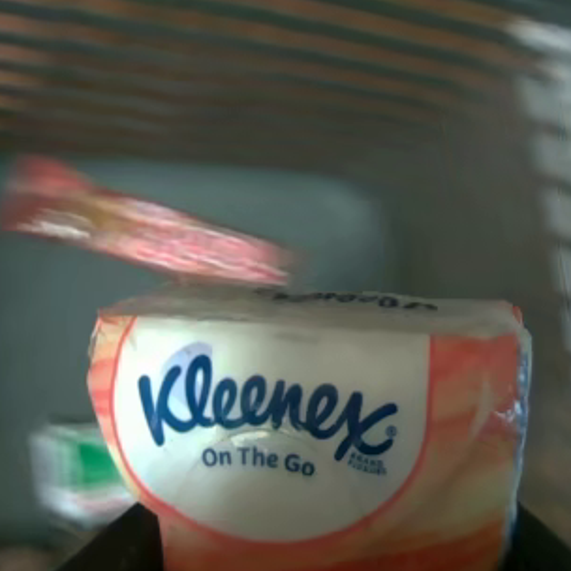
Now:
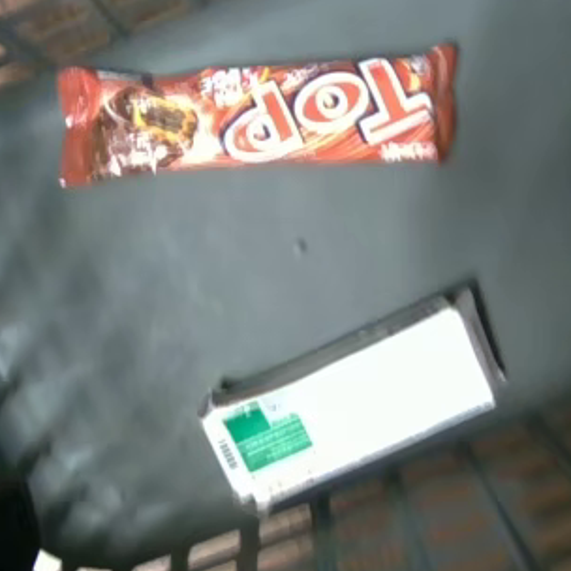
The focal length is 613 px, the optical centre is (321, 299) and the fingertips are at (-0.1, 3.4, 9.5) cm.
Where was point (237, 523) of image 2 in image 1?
[38, 536]
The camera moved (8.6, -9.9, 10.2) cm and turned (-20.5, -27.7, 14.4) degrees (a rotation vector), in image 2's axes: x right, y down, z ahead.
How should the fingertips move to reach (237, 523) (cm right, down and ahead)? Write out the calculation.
Match in image 1: (38, 536)
Lens distortion: small
Corrected for the turn = (38, 536) rotated by (20.5, 27.7, -14.4) degrees = (392, 314)
Shift in y = 314 − 523 = -209 px
Pixels from centre = 314 − 299 = 15 px
Depth = (focal length × move down − pixels from centre × move ahead) ÷ shift = (613 × (-9.9) − 15 × 10.2) ÷ (-209) = (-6068.7 − 153) ÷ (-209) = -6221.7 ÷ (-209) = 29.8 cm
Right of the camera = (x − centre x) × depth ÷ focal length = (237 − 321) × 29.8 ÷ 613 = -4.1 cm
Down from the camera = (y − centre y) × depth ÷ focal length = (523 − 299) × 29.8 ÷ 613 = 10.9 cm
Offset = (right, down, depth) − fingertips = (-4.1, 10.9, 29.8) − (-0.1, 3.4, 9.5) = (-4.0, 7.5, 20.3) cm
Between the fingers? no
